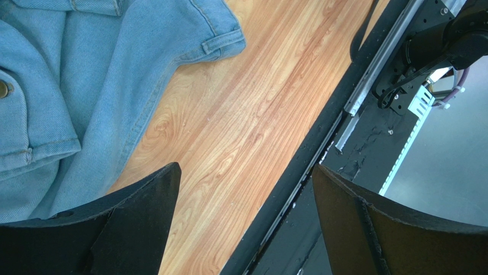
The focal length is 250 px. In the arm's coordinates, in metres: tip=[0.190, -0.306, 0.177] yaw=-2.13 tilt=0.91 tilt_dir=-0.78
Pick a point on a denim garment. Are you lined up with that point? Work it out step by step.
Denim garment: pixel (93, 52)
Going straight down, the gripper lands at: (210, 154)
Offset right in the picture ≈ -0.126 m
Offset up in the picture ≈ 0.107 m
Picture right, in the arm's axes = (cos(yaw), sin(yaw)) = (cos(-2.13), sin(-2.13)) = (-0.531, -0.848)
Picture up, in the arm's axes = (-sin(yaw), cos(yaw)) = (0.848, -0.531)
Move = offset right × picture right + offset up × picture up = -0.126 × (-0.531, -0.848) + 0.107 × (0.848, -0.531) = (0.158, 0.050) m
Target = tip + move = (0.190, -0.306) + (0.158, 0.050) = (0.348, -0.256) m
Distance to move = √(0.158² + 0.050²) = 0.166 m
Lined up (within 0.02 m)? 0.166 ≥ 0.02, so no
